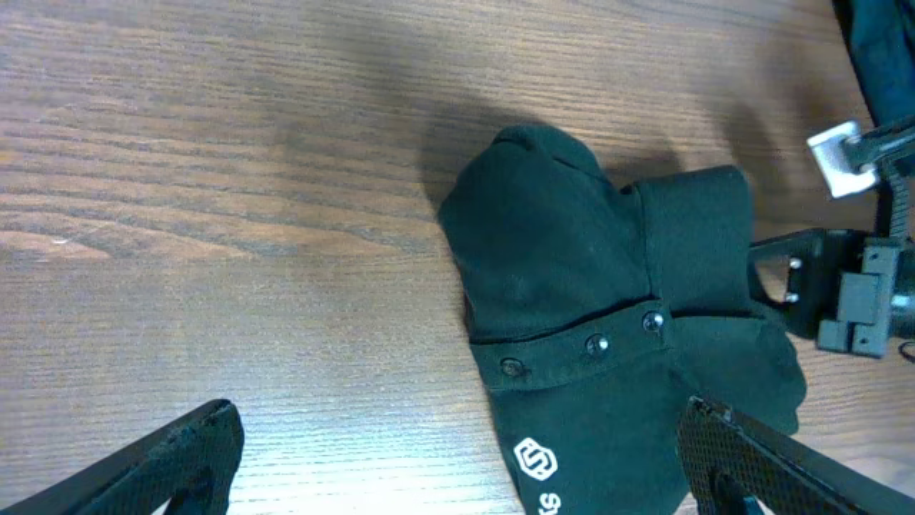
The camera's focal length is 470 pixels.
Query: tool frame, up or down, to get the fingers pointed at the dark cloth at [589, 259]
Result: It's down.
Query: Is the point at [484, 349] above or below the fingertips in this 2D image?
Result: In the 2D image, the point at [484, 349] is above the fingertips.
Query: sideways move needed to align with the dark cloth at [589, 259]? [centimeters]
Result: Should be 6.8 cm to the right.
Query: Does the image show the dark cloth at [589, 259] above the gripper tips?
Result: Yes.
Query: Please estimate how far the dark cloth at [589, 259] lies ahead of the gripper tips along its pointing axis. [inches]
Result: Roughly 5.9 in.
